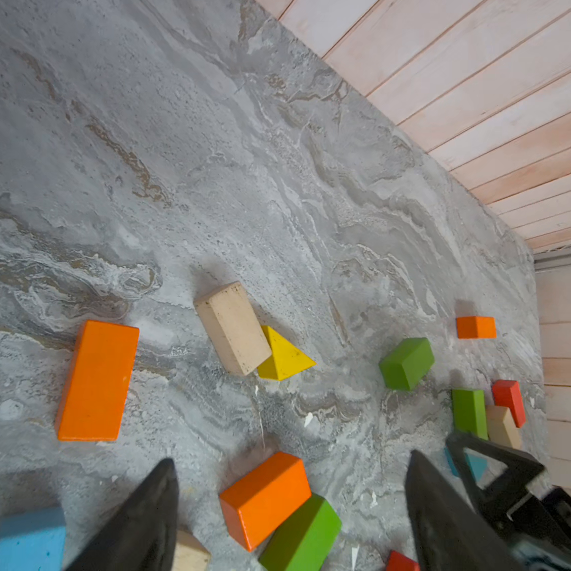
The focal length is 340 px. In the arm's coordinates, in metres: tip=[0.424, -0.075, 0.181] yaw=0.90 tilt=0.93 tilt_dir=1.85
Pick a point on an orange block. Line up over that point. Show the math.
Orange block: pixel (96, 386)
Where the gripper would land: (136, 409)
Error right in the image: about -0.029 m
Error up in the image: about 0.015 m
Image right, in the arm's axes = (cos(yaw), sin(yaw)) = (cos(0.90), sin(0.90)) = (0.622, 0.783)
Image up, in the arm's axes = (-sin(yaw), cos(yaw)) = (-0.783, 0.622)
Move = error right * image right + error up * image up = -0.029 * (0.622, 0.783) + 0.015 * (-0.783, 0.622) = (-0.030, -0.013) m
New position = tip + move = (0.424, -0.075) + (-0.030, -0.013) = (0.394, -0.088) m
Length of the move = sqrt((-0.030)^2 + (-0.013)^2) = 0.033 m
Lined up already (within 0.02 m)? 0.033 >= 0.02, so no
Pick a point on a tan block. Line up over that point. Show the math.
Tan block: pixel (225, 311)
Where the gripper would land: (136, 409)
Error right in the image: about 0.045 m
Error up in the image: about 0.061 m
Image right, in the arm's axes = (cos(yaw), sin(yaw)) = (cos(0.90), sin(0.90)) = (0.622, 0.783)
Image up, in the arm's axes = (-sin(yaw), cos(yaw)) = (-0.783, 0.622)
Move = error right * image right + error up * image up = 0.045 * (0.622, 0.783) + 0.061 * (-0.783, 0.622) = (-0.020, 0.073) m
New position = tip + move = (0.424, -0.075) + (-0.020, 0.073) = (0.404, -0.002) m
Length of the move = sqrt((-0.020)^2 + 0.073^2) = 0.076 m
Lined up already (within 0.02 m)? 0.076 >= 0.02, so no
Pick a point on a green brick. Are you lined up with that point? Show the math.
Green brick: pixel (410, 361)
Where the gripper would land: (136, 409)
Error right in the image: about 0.260 m
Error up in the image: about 0.029 m
Image right, in the arm's axes = (cos(yaw), sin(yaw)) = (cos(0.90), sin(0.90)) = (0.622, 0.783)
Image up, in the arm's axes = (-sin(yaw), cos(yaw)) = (-0.783, 0.622)
Move = error right * image right + error up * image up = 0.260 * (0.622, 0.783) + 0.029 * (-0.783, 0.622) = (0.139, 0.222) m
New position = tip + move = (0.424, -0.075) + (0.139, 0.222) = (0.563, 0.147) m
Length of the move = sqrt(0.139^2 + 0.222^2) = 0.262 m
Lined up (within 0.02 m)? 0.262 >= 0.02, so no
